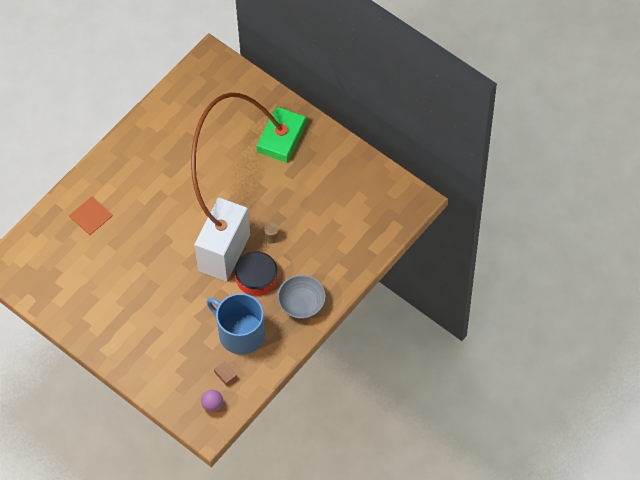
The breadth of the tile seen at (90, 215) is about 0.06 m.
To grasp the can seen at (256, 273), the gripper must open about 0.08 m.
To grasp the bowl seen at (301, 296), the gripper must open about 0.09 m.
